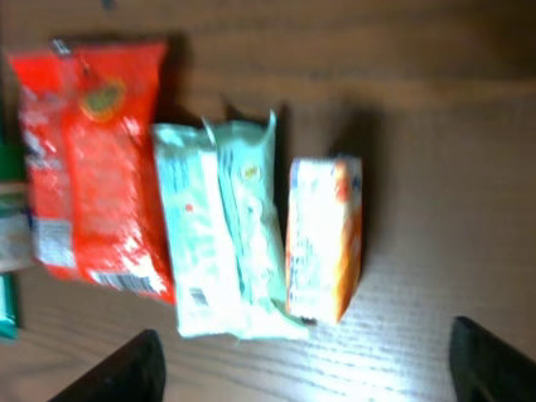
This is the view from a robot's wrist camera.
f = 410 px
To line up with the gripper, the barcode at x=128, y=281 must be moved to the right in this image.
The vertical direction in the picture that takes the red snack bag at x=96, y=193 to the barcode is down.
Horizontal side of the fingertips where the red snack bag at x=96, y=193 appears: left
